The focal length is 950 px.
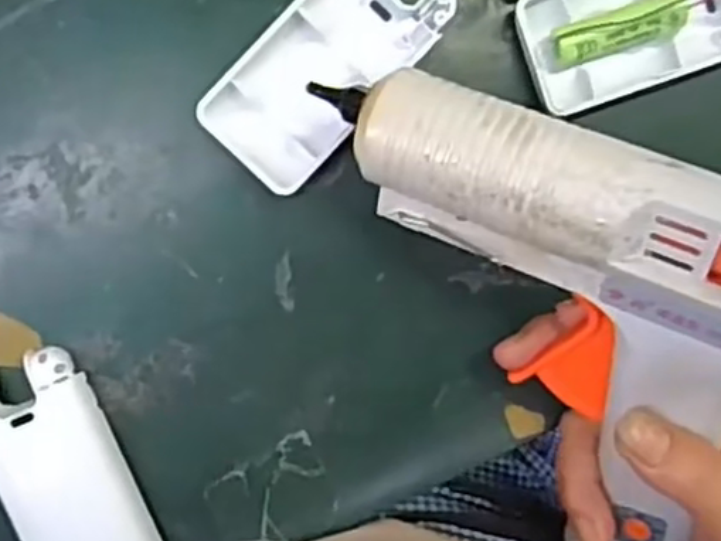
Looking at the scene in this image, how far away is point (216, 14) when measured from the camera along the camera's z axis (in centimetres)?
34.7

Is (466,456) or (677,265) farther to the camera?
(466,456)

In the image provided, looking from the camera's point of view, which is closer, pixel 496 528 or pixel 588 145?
pixel 588 145

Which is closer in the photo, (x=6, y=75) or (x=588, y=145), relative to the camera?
(x=588, y=145)

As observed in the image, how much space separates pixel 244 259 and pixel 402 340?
0.067m

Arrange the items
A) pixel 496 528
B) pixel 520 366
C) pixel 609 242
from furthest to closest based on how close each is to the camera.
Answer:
pixel 496 528 > pixel 520 366 > pixel 609 242

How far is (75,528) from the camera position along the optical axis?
346 mm

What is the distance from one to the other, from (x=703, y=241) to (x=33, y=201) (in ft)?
0.765

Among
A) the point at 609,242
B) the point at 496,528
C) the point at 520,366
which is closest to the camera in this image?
the point at 609,242

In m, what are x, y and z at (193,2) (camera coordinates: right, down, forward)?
(-0.060, -0.097, 0.346)

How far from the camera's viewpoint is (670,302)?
0.948ft

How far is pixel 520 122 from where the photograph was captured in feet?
0.956

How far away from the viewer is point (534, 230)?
0.290 metres

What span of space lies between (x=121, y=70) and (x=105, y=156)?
0.104 ft

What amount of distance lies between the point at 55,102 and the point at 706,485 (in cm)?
26.1

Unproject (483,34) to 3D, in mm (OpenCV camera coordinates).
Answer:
(46, -88, 352)

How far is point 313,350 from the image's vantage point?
14.18 inches

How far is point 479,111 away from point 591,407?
0.385 ft

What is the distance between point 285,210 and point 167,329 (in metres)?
0.063

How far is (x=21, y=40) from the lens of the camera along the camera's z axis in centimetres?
34.6

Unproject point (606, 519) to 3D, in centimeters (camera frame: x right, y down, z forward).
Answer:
(8.9, 8.9, 33.5)

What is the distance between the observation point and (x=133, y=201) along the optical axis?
0.352m

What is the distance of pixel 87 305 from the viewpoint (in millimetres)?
355
